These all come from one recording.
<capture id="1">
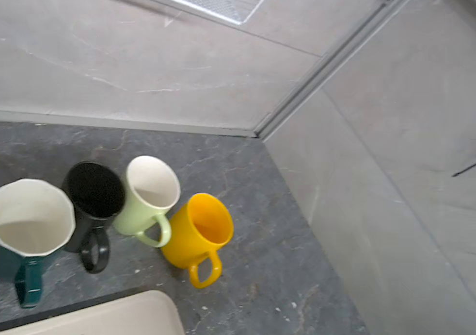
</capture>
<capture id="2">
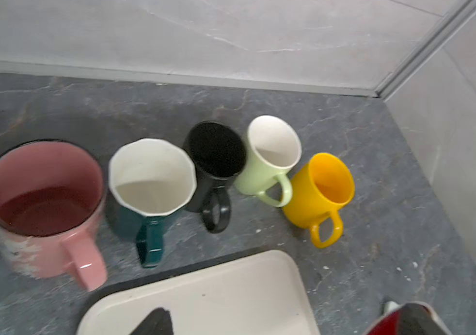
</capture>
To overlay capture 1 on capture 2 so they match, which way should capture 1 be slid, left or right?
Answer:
Right
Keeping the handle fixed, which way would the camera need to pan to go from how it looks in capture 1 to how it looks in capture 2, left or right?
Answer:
Left
